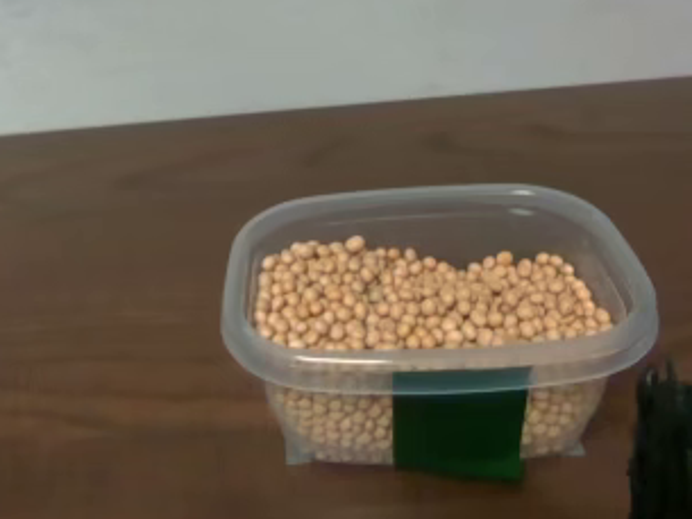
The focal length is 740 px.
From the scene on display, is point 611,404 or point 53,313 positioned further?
point 53,313

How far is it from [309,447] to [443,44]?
38.5cm

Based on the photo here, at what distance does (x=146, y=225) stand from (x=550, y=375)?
0.292m

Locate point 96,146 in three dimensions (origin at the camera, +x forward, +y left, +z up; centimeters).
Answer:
(57.3, 20.3, 9.2)

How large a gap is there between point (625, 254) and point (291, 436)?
150mm

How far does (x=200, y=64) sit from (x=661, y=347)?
1.292 ft

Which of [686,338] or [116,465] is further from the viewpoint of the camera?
[686,338]

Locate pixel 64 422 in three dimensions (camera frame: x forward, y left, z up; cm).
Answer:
(33.1, 13.0, -7.6)

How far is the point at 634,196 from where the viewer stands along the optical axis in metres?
0.471

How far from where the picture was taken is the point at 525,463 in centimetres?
31.1

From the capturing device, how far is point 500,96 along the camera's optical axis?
1.987 feet

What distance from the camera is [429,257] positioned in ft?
1.075

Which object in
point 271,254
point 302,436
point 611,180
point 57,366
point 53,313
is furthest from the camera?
point 611,180

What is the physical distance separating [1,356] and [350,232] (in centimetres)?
19.5

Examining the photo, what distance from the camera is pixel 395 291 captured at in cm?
30.7

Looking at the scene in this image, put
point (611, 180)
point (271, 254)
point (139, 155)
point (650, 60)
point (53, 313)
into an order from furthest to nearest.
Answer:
point (650, 60) → point (139, 155) → point (611, 180) → point (53, 313) → point (271, 254)

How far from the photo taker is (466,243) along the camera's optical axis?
34.2 cm

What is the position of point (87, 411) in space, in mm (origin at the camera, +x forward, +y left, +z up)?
(338, 122, -72)

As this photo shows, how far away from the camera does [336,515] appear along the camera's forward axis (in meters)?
0.292

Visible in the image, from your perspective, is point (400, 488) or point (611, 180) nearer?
point (400, 488)

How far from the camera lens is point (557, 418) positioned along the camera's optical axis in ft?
0.947

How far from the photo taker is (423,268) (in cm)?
32.2

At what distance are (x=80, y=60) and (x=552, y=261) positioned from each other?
1.387 feet
